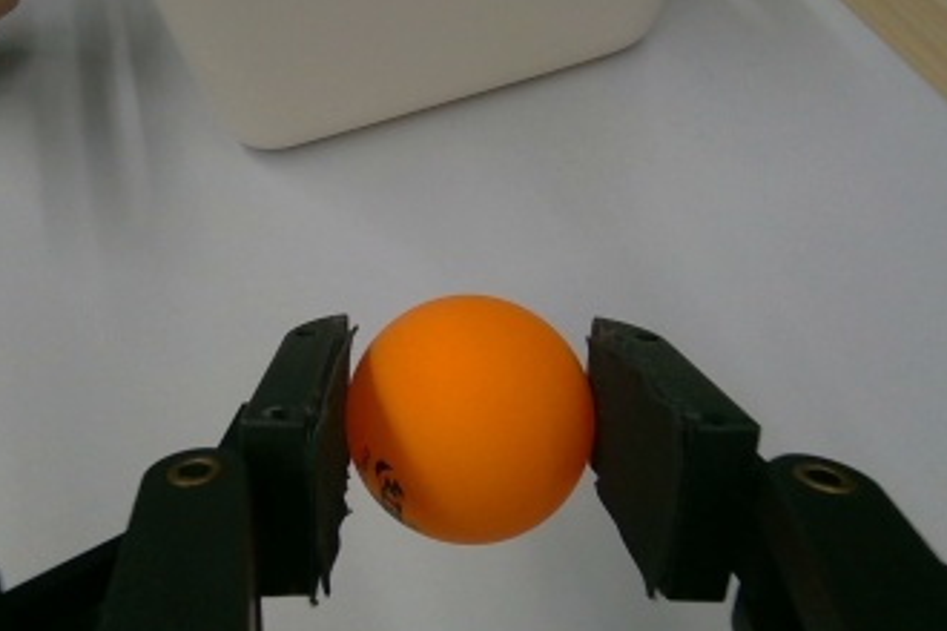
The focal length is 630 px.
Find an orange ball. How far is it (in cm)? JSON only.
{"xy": [469, 414], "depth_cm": 7.2}
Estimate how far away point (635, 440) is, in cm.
7.9
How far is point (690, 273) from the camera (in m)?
0.284
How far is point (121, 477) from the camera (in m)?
0.255
